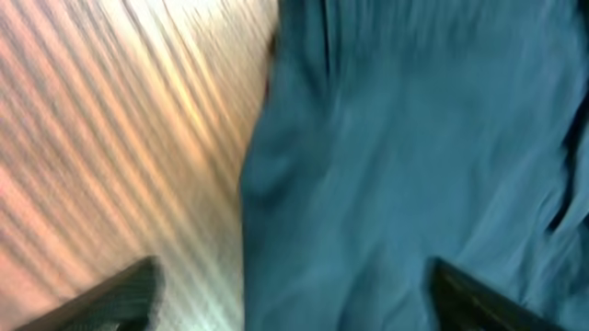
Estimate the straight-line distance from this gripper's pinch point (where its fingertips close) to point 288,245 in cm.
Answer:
5.3

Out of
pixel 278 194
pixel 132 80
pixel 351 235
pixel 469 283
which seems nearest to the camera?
pixel 469 283

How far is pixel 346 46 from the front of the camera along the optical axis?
12.7cm

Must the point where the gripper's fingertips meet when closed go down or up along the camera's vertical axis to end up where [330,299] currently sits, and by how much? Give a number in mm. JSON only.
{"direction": "down", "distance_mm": 40}

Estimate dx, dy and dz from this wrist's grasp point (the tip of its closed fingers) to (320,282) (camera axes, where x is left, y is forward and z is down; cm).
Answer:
(-1.5, 6.6, 2.9)

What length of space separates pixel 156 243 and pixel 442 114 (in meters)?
0.152

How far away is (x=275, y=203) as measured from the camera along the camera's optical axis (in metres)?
0.139

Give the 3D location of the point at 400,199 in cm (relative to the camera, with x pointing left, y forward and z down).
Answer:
(-5.8, 16.3, 1.8)

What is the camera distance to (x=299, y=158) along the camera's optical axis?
0.136 meters

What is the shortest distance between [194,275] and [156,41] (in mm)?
101

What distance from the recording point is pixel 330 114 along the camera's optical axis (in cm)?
13.5

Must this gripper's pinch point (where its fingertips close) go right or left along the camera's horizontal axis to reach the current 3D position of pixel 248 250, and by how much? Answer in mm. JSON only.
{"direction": "left", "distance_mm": 21}

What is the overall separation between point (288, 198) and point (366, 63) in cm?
7.0

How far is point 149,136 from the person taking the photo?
116 millimetres

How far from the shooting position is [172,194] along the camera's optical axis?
125 millimetres

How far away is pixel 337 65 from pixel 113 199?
108 mm

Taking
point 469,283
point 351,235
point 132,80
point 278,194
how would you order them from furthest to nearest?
point 351,235 → point 278,194 → point 132,80 → point 469,283

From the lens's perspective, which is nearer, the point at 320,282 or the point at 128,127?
the point at 128,127

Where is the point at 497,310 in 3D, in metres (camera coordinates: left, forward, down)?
(-0.043, 0.062, 0.030)

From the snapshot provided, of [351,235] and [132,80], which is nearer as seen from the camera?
[132,80]

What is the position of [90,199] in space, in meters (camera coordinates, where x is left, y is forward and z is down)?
(0.080, 0.117, 0.013)

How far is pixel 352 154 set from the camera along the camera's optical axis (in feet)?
0.474

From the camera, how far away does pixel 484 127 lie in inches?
6.61

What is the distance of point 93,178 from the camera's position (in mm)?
115

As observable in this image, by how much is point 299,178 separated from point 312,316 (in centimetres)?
8.2

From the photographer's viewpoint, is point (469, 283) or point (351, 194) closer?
point (469, 283)
